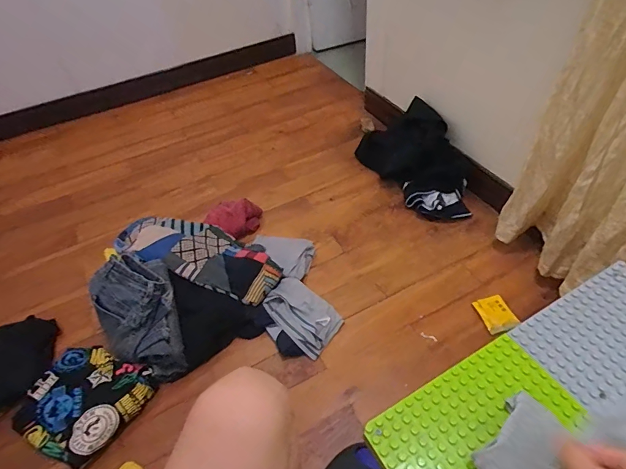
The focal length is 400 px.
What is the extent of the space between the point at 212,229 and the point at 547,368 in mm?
819

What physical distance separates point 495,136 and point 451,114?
0.453 ft

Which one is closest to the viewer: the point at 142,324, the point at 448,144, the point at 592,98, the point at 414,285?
the point at 592,98

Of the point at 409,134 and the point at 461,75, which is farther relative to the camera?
the point at 409,134

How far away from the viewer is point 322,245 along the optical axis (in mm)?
1124

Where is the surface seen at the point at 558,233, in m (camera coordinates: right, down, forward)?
(0.542, -0.002, 0.887)

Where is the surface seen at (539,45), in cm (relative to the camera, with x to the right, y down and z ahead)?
(55.3, -46.2, 98.1)

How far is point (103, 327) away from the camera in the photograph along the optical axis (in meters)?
0.994

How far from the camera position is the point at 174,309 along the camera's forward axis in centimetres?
90.2

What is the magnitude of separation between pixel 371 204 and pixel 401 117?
0.306m

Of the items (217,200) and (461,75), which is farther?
(217,200)

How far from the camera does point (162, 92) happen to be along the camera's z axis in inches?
69.60

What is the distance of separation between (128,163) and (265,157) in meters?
0.526

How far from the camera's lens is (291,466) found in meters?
0.458

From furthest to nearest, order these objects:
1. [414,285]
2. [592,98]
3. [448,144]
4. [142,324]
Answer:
[448,144]
[414,285]
[142,324]
[592,98]

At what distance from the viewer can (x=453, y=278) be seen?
1.037 meters

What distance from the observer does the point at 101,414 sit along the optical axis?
819 mm

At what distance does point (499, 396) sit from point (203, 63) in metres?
1.720

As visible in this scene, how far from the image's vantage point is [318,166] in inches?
54.64

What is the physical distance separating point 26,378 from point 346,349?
0.779 m

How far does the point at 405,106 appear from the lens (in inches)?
50.16

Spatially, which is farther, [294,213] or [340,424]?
[294,213]

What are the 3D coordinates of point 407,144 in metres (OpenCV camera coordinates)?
(0.295, -0.279, 1.253)
